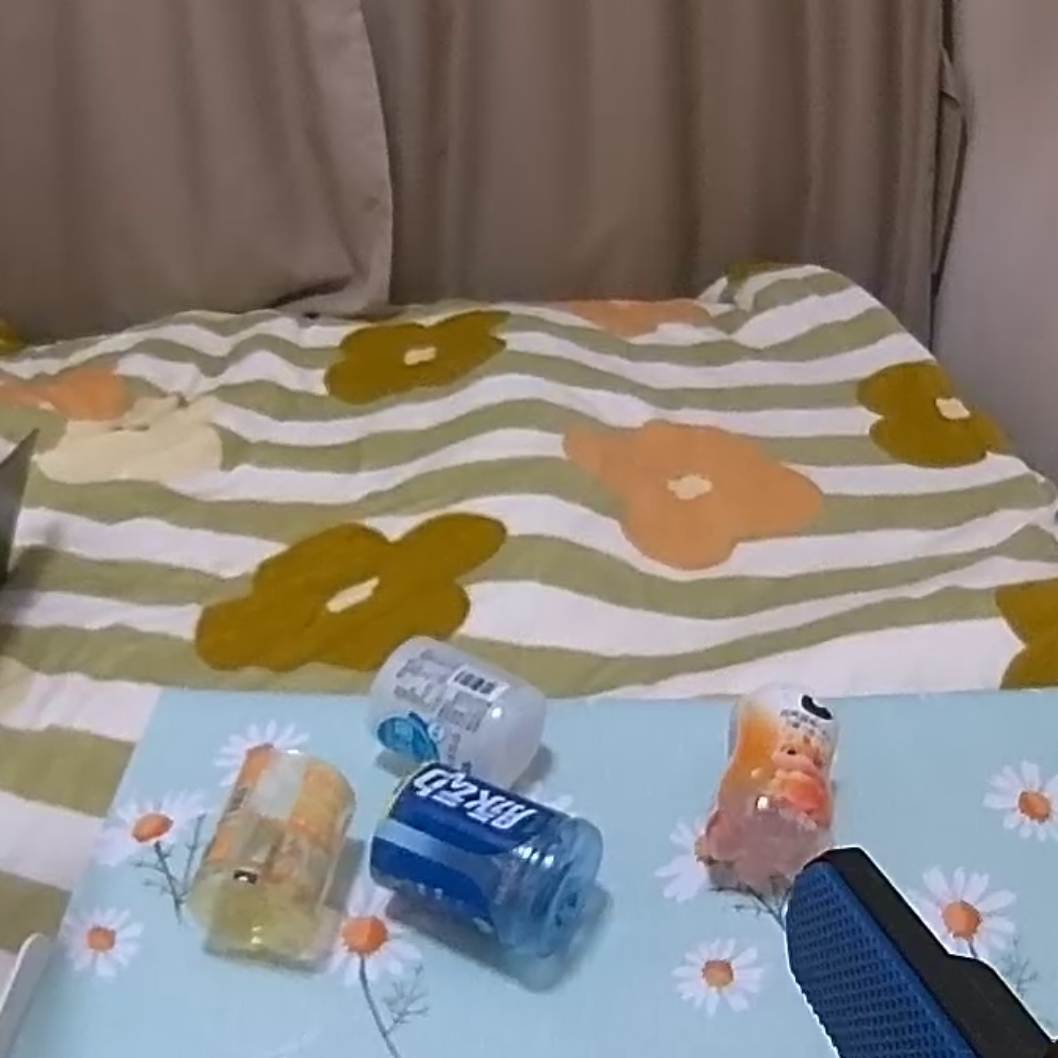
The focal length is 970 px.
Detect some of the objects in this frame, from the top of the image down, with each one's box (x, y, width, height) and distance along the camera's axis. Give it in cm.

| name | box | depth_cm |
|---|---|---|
| clear plastic bottle | [368, 637, 179, 149] | 47.4 |
| yellow plastic bottle | [187, 747, 168, 221] | 39.0 |
| blue plastic bottle | [369, 764, 235, 195] | 38.1 |

